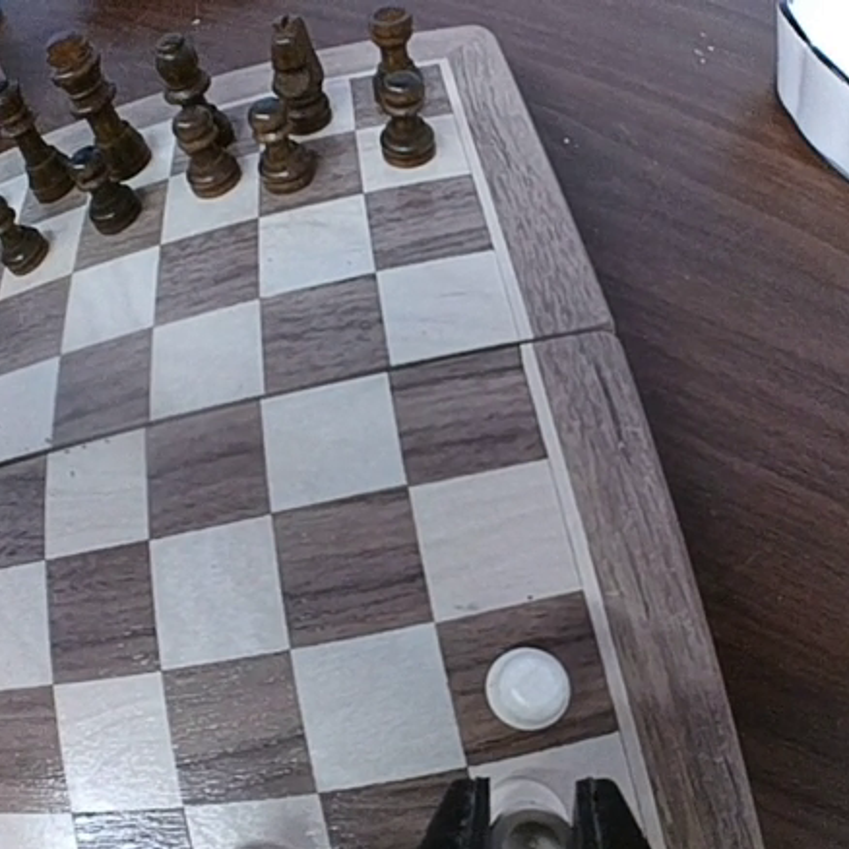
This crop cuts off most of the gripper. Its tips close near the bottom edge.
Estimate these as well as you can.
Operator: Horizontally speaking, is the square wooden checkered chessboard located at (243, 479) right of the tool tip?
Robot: No.
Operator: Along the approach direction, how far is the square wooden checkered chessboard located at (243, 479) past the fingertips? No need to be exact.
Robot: 61 millimeters.
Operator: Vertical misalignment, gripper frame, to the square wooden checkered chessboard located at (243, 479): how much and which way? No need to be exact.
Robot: 28 millimeters up.
